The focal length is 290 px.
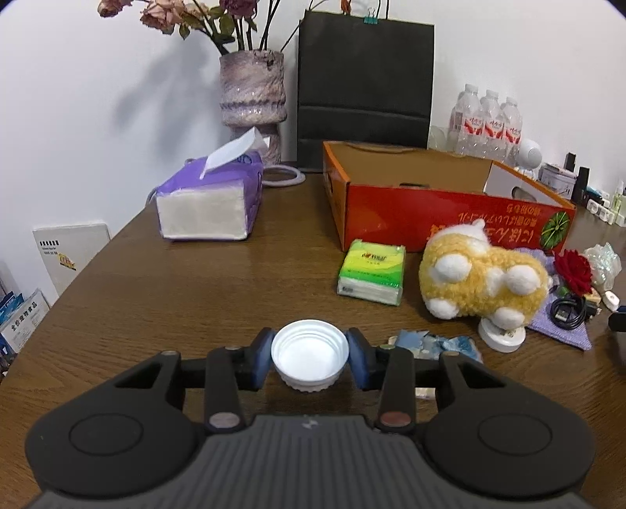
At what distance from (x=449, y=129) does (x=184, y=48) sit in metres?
0.652

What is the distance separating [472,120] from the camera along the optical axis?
52.9cm

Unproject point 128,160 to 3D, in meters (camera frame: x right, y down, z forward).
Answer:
(-0.476, -0.268, 0.622)

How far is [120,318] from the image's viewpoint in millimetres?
198

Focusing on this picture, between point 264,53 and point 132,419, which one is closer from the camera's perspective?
point 132,419

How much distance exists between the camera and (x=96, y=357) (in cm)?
16.2

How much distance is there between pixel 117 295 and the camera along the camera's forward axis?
22.3 cm

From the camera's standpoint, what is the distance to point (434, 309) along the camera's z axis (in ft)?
0.643

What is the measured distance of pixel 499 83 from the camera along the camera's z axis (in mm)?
516

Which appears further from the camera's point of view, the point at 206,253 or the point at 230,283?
the point at 206,253

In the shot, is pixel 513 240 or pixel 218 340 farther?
pixel 513 240

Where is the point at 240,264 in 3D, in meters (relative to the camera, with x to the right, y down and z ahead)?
(-0.066, 0.002, 0.268)

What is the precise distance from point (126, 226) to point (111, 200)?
0.479 meters

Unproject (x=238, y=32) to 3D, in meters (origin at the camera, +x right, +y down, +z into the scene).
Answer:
(-0.128, -0.407, 0.386)

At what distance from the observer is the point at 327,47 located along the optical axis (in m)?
0.422

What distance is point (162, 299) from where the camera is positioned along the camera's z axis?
0.222 meters

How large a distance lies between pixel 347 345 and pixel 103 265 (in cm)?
28.0

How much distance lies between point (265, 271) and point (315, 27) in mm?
456

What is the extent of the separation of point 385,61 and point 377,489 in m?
0.585

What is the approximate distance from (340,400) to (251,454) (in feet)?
0.378

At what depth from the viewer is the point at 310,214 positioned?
367 millimetres

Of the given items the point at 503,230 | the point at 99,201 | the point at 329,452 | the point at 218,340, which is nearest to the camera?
the point at 329,452

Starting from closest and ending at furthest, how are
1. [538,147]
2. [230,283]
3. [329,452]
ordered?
[329,452] → [230,283] → [538,147]
